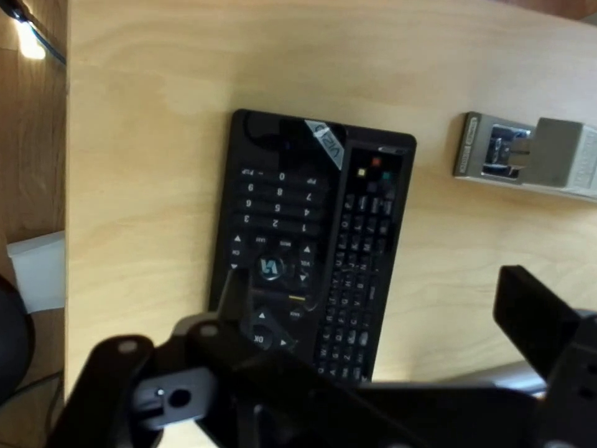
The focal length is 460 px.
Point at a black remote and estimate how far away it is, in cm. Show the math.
Pixel: (316, 173)
Edge pixels: (218, 234), (393, 261)
Size in pixels = √((393 - 218)² + (261 - 234)²) = 177 px
True size ≈ 8.6 cm
Distance = focal length · true size / size in pixels = 460 · 8.6 / 177 = 22.4 cm
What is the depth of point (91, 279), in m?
0.216
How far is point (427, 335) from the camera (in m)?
0.286
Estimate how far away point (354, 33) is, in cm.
22.5
